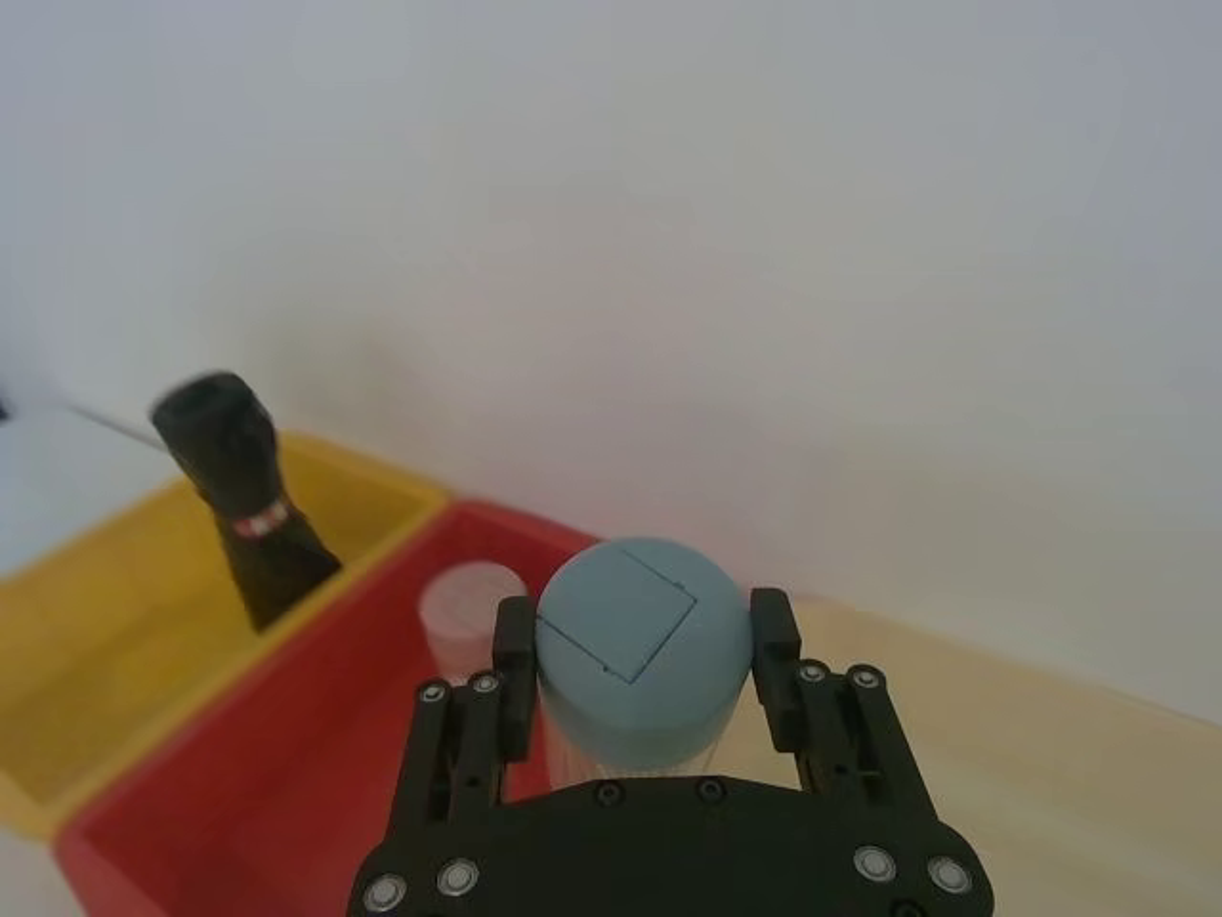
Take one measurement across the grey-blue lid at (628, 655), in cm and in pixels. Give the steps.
Actual size ≈ 4.6 cm
Edge pixels: (537, 655), (751, 655)
Size in the image = 751 - 537 = 214 px
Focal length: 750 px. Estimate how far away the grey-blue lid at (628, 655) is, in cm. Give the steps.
Depth = focal length × actual size / size in the image = 750 × 4.6 / 214 = 16.1 cm
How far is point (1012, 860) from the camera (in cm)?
31.4
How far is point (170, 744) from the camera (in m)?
0.307
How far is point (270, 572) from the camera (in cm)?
40.9
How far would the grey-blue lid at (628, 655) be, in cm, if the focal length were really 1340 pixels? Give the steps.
Depth = focal length × actual size / size in the image = 1340 × 4.6 / 214 = 28.8 cm
